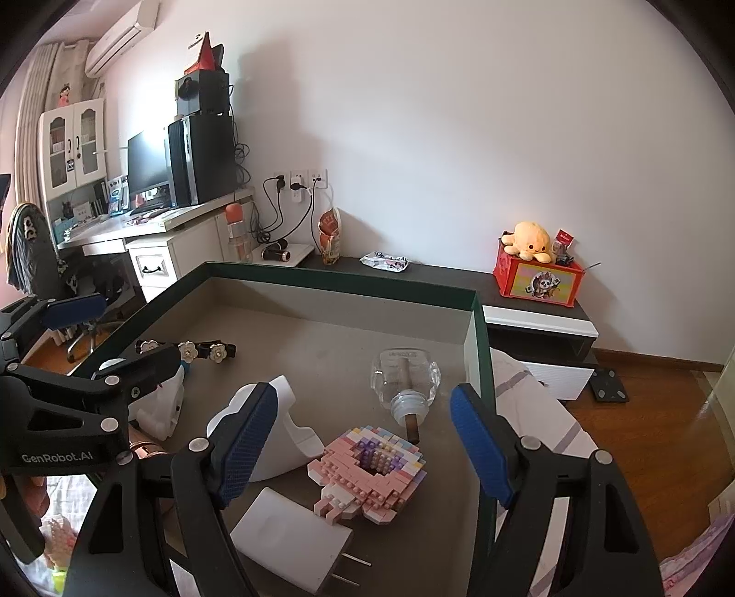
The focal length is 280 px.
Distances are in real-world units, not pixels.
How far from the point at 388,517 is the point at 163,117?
1.90m

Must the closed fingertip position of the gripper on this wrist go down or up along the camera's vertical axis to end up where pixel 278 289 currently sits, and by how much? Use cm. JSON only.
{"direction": "up", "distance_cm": 6.1}

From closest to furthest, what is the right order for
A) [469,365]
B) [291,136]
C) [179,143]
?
1. [469,365]
2. [179,143]
3. [291,136]

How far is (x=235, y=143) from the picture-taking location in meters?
1.04

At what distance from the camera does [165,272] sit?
0.82 m

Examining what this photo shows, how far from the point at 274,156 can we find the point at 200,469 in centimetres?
128.5

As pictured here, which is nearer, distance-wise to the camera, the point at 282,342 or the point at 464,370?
the point at 464,370

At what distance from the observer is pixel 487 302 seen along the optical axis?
35.76 inches

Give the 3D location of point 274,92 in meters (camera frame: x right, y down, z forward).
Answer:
(-0.372, -0.948, 0.895)

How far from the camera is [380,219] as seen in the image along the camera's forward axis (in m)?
1.11

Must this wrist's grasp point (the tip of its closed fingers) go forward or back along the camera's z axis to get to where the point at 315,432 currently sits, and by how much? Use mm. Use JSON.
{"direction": "forward", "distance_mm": 42}

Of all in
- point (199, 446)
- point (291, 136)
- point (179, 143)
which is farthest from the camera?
point (291, 136)

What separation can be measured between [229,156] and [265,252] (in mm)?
472

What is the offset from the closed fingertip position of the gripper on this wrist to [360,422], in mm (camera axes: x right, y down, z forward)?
(-2, 35, 49)

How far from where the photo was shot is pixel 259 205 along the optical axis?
46.51 inches

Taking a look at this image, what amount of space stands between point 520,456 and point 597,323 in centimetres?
152.9

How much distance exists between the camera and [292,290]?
261 millimetres

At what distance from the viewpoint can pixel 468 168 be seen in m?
0.92

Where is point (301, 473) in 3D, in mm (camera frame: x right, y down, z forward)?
(-35, 91, 142)

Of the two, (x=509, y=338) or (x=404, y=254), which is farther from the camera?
(x=404, y=254)

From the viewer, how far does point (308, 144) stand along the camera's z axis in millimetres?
1004

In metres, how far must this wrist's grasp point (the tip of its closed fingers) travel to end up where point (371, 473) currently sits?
0.04

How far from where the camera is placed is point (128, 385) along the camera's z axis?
8.6cm

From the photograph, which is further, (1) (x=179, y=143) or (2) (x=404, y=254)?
(2) (x=404, y=254)

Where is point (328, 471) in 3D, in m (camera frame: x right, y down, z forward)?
(-0.016, 0.076, 0.121)

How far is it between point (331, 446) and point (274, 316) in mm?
174

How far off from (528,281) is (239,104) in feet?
4.70
